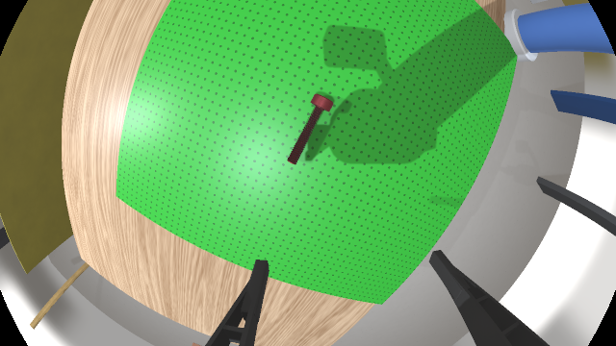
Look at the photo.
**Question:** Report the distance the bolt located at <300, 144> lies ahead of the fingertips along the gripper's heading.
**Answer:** Around 11 cm forward.

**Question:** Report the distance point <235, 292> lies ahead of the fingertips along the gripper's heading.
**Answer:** Around 11 cm forward.

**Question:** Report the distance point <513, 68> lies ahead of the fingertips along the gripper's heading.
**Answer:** Around 13 cm forward.

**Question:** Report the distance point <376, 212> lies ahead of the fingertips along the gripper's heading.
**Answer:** Around 12 cm forward.

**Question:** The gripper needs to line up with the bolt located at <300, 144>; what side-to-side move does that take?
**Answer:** It comes to 3 cm left.

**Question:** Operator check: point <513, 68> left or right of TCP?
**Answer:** Looks like right.

